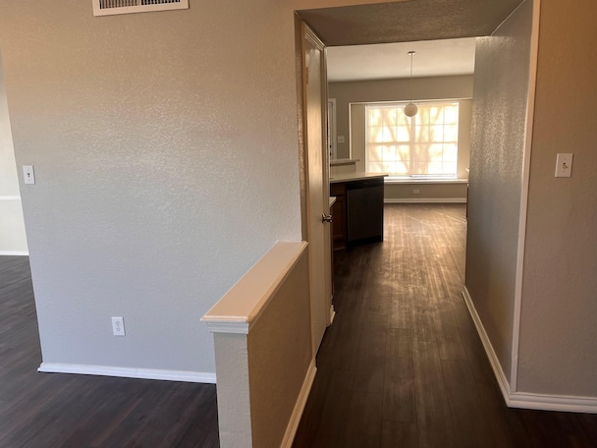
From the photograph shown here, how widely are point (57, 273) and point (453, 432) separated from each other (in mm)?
2398

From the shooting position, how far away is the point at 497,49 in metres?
2.71

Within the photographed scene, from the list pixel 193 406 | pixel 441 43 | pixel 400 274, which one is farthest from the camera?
pixel 441 43

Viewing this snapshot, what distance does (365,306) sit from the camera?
3781 millimetres

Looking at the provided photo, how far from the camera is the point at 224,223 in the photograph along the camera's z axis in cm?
250

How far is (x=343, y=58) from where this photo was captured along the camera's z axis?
6.15 m

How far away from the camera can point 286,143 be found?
7.68ft

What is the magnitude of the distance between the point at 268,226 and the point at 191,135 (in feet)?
2.12

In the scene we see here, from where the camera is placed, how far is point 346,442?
2.11 m

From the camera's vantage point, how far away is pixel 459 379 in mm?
2622

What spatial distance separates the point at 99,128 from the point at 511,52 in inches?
90.1

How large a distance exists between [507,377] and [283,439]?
129 cm

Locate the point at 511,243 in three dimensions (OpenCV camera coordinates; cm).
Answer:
(113, 10, 239)

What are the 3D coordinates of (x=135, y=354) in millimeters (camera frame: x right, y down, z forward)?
(-1004, 799, 2749)

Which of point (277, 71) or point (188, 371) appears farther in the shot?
point (188, 371)

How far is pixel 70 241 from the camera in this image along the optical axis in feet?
8.80

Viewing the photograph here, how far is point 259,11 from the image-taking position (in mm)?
2250

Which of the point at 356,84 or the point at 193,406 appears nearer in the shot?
the point at 193,406

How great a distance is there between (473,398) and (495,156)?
1433 mm

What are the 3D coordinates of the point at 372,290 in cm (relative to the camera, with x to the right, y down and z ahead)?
(69, 61, 417)

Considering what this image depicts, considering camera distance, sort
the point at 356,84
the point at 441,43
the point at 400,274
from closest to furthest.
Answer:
the point at 400,274, the point at 441,43, the point at 356,84

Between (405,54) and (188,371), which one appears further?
(405,54)

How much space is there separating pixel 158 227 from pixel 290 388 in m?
1.16
